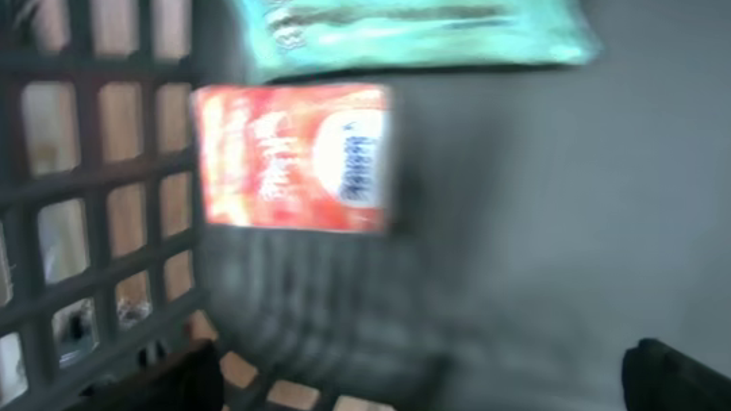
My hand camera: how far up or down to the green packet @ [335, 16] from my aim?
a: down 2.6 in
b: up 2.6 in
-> b
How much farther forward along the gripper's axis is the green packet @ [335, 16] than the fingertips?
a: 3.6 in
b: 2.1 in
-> a
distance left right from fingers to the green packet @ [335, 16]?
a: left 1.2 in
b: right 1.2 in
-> a
